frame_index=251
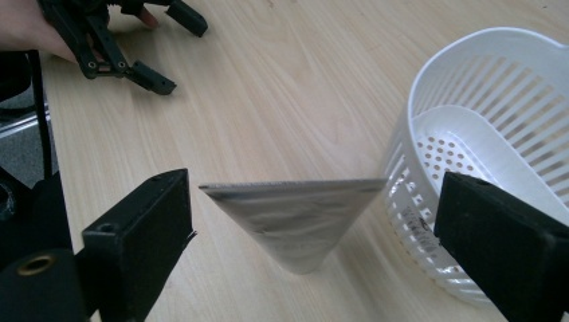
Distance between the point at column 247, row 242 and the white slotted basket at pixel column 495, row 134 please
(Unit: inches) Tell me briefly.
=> Close to 8.2 in.
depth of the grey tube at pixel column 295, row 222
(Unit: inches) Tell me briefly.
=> Roughly 4.5 in from the viewpoint.
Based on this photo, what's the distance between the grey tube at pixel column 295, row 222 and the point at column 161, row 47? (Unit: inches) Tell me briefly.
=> 11.7 in
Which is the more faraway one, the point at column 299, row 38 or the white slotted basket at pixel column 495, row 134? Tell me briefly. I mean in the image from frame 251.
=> It's the point at column 299, row 38.
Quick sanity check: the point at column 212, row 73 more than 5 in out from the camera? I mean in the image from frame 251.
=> Yes
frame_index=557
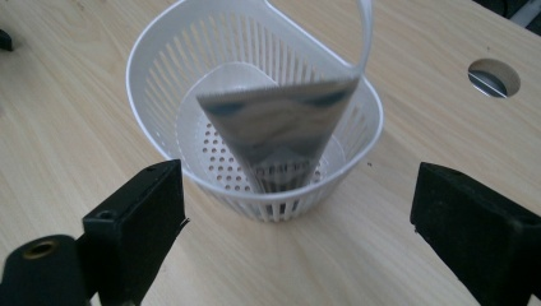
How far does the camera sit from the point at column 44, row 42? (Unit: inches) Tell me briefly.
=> The camera is 12.5 in from the point at column 44, row 42.
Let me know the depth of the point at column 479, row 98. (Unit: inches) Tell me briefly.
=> 10.7 in.
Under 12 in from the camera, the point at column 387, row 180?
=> Yes
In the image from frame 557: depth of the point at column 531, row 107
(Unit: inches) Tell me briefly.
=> 10.5 in from the camera.
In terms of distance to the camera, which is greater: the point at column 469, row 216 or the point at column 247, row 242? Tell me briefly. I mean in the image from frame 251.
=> The point at column 247, row 242 is the farther one.
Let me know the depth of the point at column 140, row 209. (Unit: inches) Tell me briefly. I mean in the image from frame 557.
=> The point at column 140, row 209 sits about 2.7 in away.
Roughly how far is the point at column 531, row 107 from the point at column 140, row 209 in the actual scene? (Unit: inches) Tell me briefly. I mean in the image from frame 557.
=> It's about 13.8 in.
